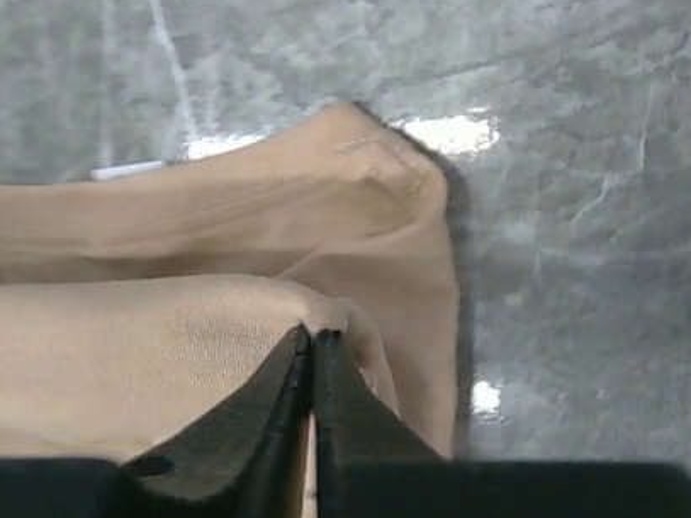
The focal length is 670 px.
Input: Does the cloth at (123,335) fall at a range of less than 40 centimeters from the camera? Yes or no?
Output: yes
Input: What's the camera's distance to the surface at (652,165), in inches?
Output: 6.5
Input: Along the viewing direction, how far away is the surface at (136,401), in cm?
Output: 18.5
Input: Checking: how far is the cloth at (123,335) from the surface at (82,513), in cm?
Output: 15.8
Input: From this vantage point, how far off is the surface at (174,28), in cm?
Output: 20.9
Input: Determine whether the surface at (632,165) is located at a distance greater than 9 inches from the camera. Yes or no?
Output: no
